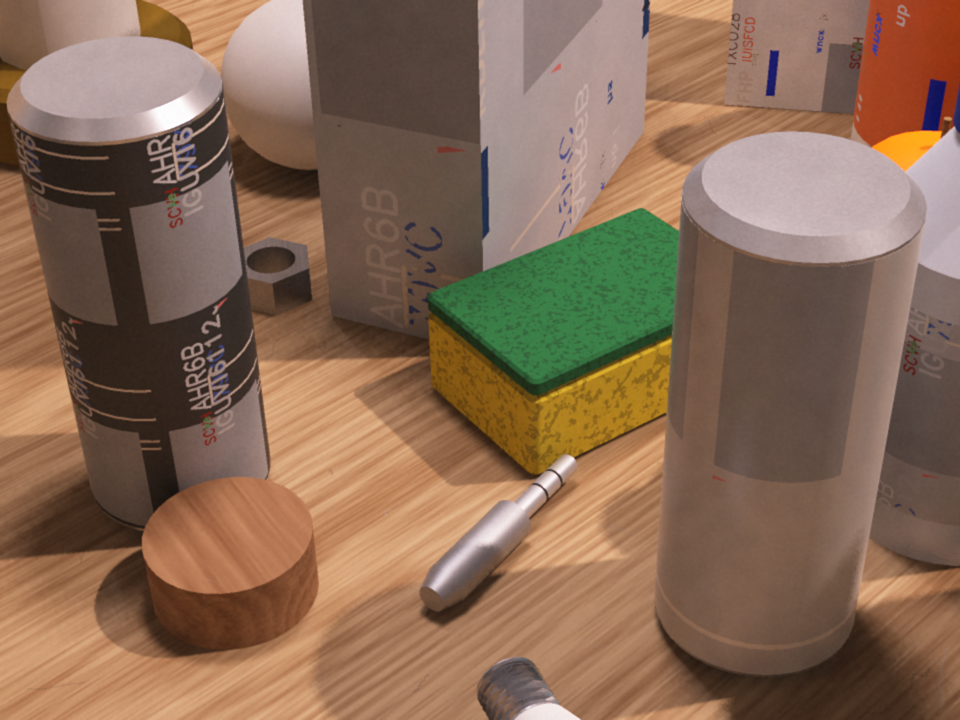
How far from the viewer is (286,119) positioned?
0.58 meters

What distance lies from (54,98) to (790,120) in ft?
1.16

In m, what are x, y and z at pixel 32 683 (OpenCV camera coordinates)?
(-0.116, 0.084, 0.407)

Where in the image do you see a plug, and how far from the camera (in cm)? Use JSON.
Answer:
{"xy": [490, 540], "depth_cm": 43.0}

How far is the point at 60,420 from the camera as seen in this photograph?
0.49 meters

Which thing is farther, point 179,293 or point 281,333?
point 281,333

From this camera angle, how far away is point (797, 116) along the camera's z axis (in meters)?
0.65

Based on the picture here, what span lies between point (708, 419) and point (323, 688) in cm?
12.5

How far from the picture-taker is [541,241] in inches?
21.51

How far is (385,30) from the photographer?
462 millimetres

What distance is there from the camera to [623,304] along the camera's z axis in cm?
47.6

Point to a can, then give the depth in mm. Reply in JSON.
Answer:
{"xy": [143, 266], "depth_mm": 393}

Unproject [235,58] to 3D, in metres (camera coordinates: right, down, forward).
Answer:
(-0.091, -0.112, 0.583)

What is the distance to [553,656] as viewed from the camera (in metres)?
0.41

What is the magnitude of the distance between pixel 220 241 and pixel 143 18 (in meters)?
0.28

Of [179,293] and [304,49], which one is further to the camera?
[304,49]

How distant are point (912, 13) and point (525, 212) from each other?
0.16 metres

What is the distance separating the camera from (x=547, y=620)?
1.385 feet

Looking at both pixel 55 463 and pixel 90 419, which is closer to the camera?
pixel 90 419
